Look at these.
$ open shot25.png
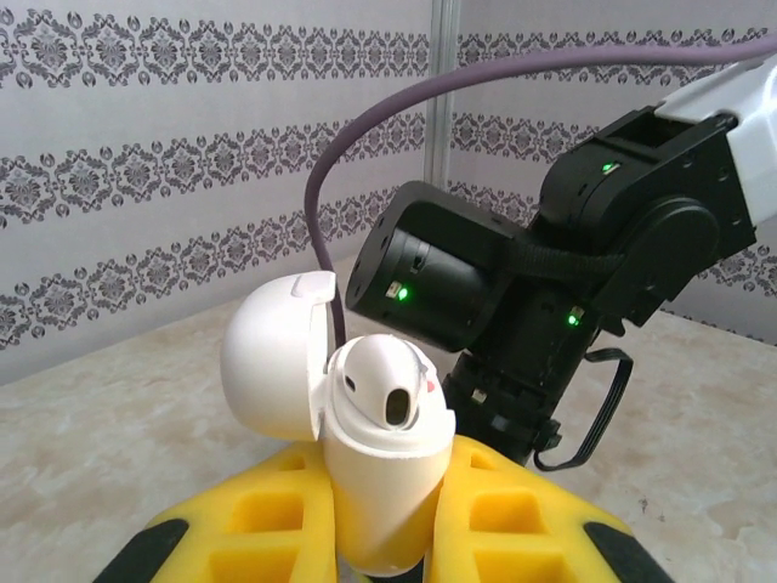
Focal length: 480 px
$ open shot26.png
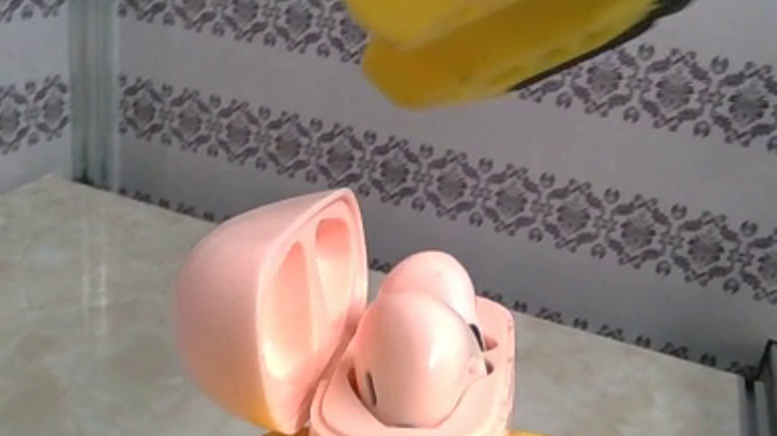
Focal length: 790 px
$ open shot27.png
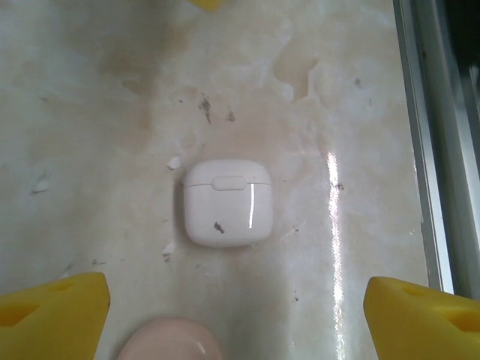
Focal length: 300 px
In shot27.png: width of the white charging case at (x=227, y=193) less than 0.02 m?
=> No.
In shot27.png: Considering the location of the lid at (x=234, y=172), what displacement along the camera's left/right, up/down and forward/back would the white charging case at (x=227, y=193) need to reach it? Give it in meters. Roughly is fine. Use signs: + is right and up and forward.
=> 0.00, 0.01, 0.00
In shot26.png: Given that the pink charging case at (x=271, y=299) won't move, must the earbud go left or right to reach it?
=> left
